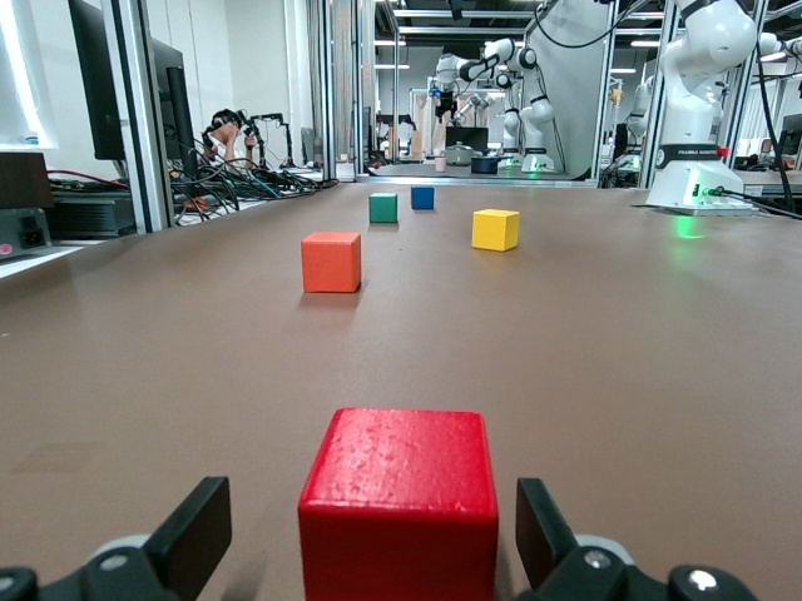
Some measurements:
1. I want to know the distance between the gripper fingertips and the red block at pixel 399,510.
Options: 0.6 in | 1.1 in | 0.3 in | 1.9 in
1.9 in
